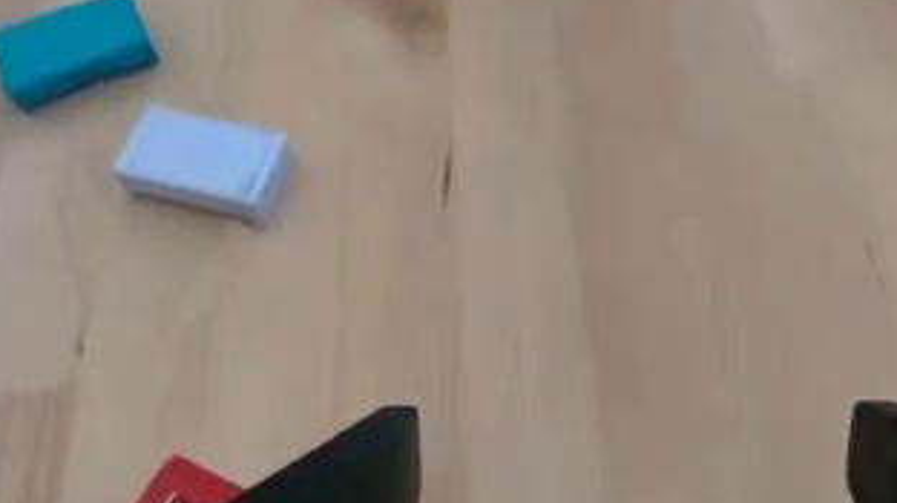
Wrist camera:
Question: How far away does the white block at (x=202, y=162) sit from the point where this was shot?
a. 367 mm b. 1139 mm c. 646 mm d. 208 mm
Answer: a

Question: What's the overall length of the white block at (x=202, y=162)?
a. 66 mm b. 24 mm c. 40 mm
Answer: a

